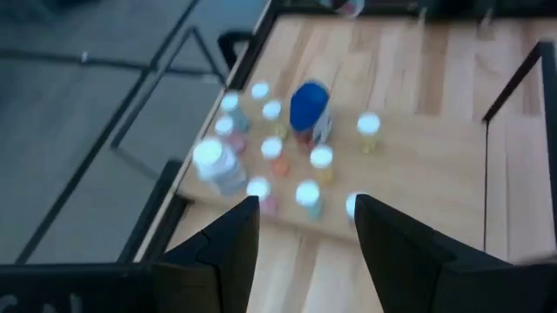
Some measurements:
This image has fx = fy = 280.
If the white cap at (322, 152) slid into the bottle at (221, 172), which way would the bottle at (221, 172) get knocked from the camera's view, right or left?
left

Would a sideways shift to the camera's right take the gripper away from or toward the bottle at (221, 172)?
away from

